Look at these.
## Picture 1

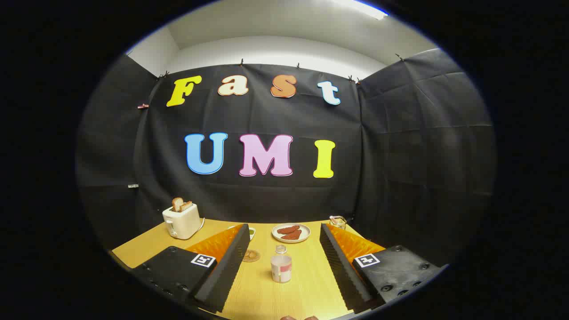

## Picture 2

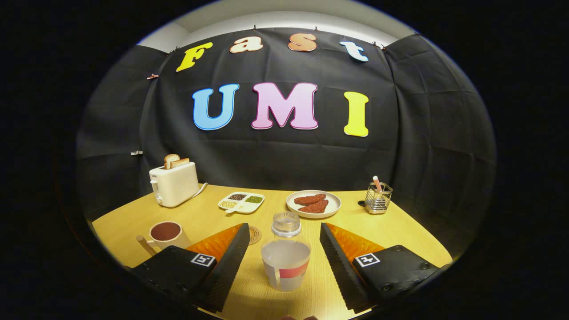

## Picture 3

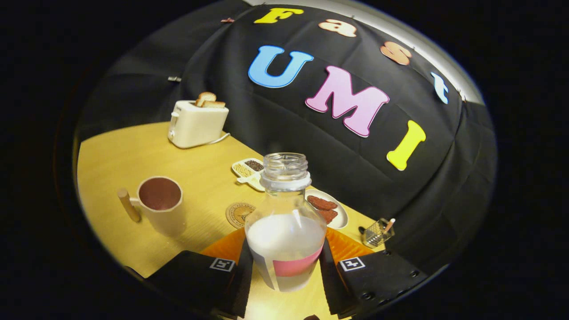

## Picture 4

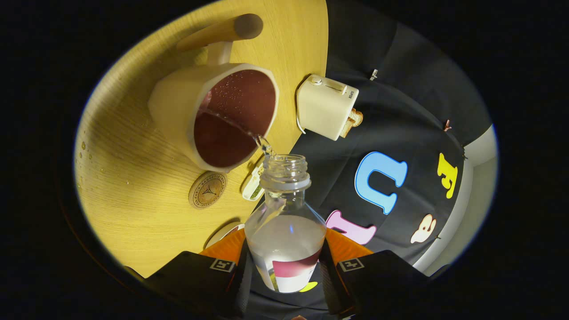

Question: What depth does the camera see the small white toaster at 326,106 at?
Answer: 33.3 cm

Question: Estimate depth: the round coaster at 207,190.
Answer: 23.1 cm

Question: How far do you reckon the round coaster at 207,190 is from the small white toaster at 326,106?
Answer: 34.6 cm

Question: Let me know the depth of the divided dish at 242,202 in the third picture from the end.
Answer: 48.9 cm

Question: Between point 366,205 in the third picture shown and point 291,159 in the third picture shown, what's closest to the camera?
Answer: point 291,159 in the third picture shown

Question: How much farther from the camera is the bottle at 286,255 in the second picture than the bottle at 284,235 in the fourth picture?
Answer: 5.2 cm

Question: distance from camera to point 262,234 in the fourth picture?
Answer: 8.5 cm

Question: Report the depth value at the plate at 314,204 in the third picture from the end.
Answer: 47.1 cm

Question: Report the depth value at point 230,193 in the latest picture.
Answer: 32.4 cm

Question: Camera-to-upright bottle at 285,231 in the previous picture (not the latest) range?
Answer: 8.5 cm

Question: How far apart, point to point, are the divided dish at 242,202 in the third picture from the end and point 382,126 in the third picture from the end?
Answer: 88.5 cm

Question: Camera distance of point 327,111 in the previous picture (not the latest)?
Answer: 62.1 cm

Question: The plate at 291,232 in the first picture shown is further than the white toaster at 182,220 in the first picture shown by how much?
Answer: 18.9 cm

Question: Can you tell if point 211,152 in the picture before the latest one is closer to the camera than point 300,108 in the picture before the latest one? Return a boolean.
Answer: true

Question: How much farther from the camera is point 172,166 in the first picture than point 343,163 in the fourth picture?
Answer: 13.5 cm

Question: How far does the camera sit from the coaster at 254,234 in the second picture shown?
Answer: 31.1 cm

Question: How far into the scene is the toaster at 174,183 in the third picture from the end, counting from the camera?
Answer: 42.6 cm

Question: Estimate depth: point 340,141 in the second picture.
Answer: 74.0 cm

